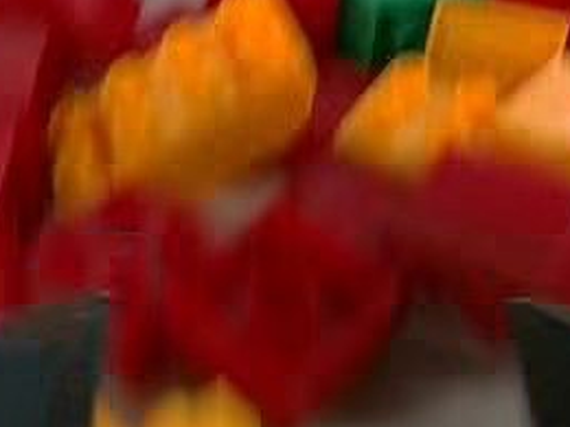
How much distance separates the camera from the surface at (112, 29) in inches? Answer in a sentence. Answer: Along the camera's viewing axis, the surface at (112, 29) is 8.5 in out.
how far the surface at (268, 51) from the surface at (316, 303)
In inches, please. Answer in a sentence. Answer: A straight line from the surface at (268, 51) to the surface at (316, 303) would be 2.4 in long.
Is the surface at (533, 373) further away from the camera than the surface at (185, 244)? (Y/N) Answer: N
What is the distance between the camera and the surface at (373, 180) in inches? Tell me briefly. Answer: The surface at (373, 180) sits 6.5 in from the camera.
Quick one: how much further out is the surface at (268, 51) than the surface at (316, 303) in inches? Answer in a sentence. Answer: In this image, the surface at (268, 51) is behind the surface at (316, 303) by roughly 1.3 in.
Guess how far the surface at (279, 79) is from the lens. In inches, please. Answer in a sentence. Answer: Seen from the camera, the surface at (279, 79) lies at a depth of 7.2 in.
